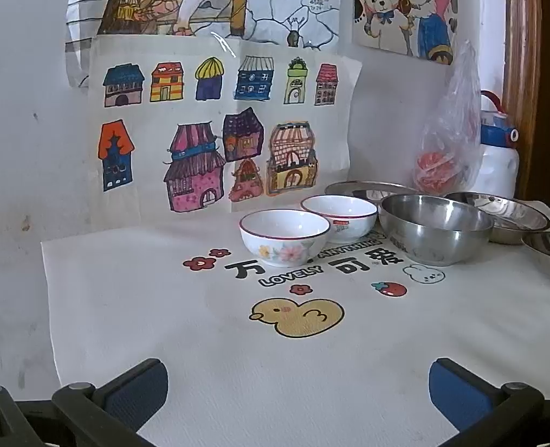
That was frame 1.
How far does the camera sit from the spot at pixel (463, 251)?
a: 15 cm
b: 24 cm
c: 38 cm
c: 38 cm
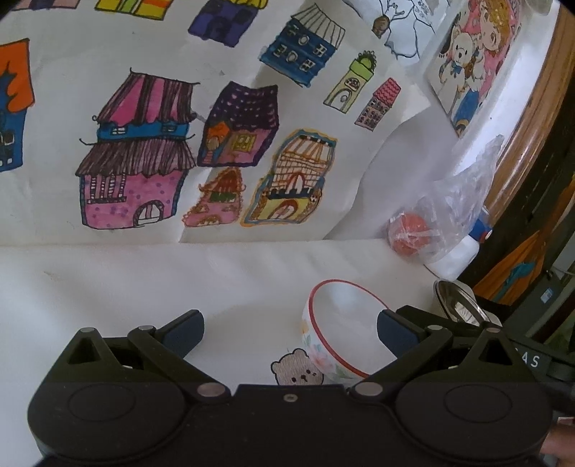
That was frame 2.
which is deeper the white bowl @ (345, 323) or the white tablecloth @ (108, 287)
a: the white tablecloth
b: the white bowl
b: the white bowl
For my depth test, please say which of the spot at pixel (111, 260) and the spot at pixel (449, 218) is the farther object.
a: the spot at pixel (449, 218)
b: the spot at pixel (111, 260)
a: the spot at pixel (449, 218)
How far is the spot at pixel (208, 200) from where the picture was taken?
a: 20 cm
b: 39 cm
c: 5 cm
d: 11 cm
a: 20 cm
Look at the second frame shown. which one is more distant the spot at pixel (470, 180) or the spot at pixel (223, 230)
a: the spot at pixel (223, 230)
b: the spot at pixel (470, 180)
b: the spot at pixel (470, 180)
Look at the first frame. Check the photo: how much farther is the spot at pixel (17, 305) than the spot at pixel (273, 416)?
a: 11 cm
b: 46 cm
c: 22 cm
c: 22 cm
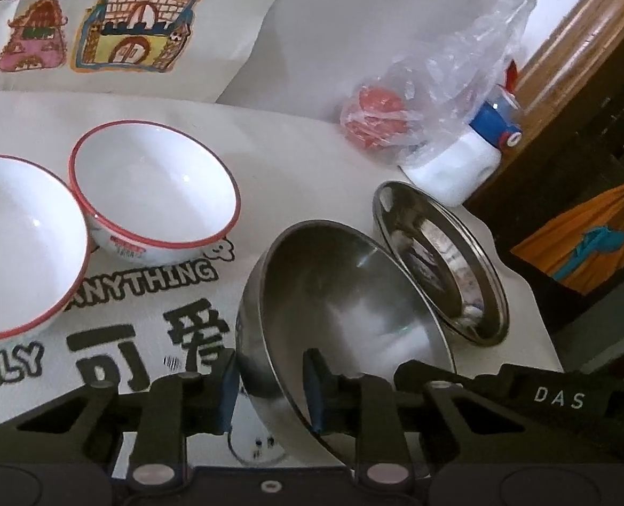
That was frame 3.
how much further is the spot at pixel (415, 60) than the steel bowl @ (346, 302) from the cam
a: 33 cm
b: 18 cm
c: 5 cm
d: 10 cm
b: 18 cm
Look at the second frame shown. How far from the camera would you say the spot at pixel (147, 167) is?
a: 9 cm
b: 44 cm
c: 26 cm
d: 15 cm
d: 15 cm
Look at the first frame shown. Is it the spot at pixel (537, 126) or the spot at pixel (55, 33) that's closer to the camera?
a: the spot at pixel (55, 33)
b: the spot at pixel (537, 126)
a: the spot at pixel (55, 33)
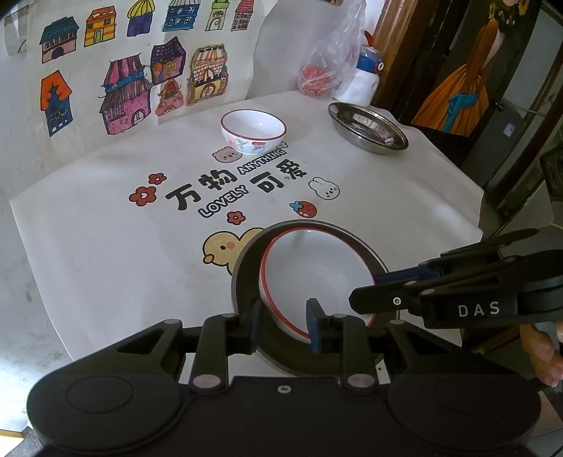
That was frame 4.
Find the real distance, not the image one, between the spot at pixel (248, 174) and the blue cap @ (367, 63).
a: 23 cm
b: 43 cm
b: 43 cm
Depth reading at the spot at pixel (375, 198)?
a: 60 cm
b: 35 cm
b: 35 cm
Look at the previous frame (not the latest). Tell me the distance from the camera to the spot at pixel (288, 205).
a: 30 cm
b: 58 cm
a: 30 cm
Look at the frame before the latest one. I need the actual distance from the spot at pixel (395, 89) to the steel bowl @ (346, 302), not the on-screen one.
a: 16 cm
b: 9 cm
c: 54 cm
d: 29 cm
d: 29 cm
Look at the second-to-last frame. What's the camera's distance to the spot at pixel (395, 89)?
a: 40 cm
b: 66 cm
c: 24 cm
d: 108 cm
a: 40 cm
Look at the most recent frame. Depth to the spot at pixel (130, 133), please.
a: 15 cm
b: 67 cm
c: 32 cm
c: 32 cm
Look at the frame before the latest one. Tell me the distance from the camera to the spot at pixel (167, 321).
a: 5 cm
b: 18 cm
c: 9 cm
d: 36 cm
b: 18 cm
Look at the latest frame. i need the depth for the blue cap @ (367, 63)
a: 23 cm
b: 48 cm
b: 48 cm
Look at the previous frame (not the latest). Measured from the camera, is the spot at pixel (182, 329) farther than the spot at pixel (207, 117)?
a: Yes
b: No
b: No
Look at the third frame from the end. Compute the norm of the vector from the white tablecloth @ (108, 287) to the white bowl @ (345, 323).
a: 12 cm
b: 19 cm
b: 19 cm
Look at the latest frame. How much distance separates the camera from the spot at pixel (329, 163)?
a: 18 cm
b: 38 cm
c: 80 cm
b: 38 cm
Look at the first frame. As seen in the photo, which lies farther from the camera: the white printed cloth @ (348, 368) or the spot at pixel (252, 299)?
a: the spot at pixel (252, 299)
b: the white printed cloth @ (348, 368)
a: the spot at pixel (252, 299)
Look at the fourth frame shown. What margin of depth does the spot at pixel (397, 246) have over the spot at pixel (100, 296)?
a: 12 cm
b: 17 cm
a: 12 cm
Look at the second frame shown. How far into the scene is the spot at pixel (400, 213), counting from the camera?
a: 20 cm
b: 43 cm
b: 43 cm
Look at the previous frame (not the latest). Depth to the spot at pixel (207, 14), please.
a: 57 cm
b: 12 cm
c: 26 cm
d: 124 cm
c: 26 cm
